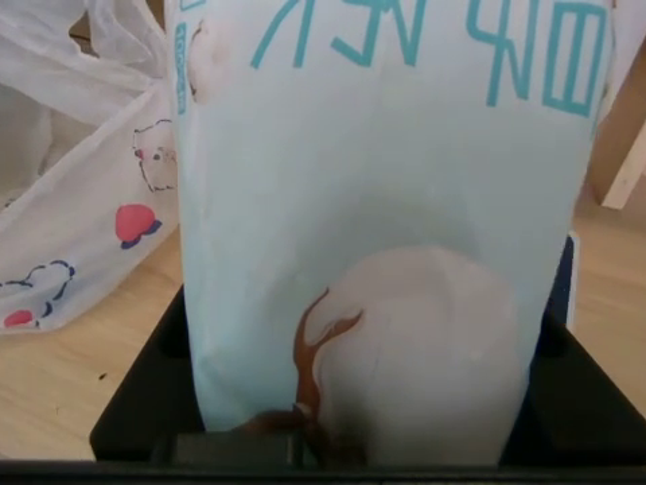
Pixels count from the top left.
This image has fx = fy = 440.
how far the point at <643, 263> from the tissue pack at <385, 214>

368 millimeters

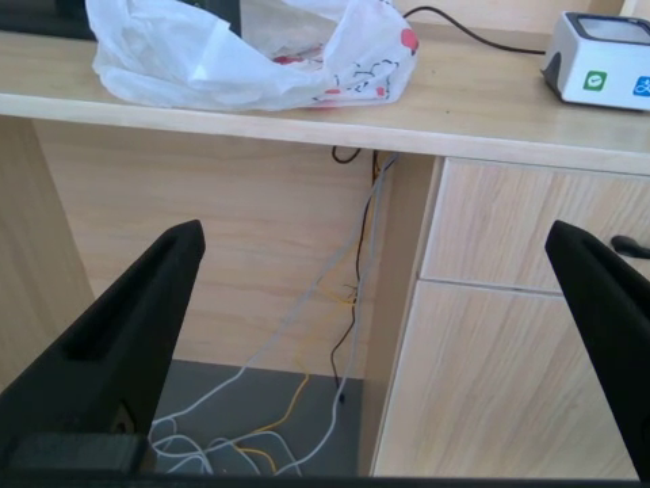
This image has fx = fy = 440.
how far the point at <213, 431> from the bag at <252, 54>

1038 millimeters

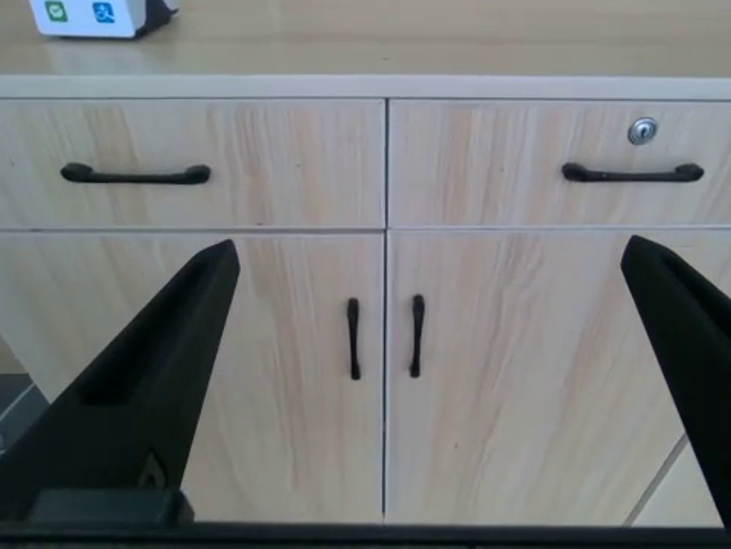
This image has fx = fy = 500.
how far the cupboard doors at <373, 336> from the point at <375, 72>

307 millimeters

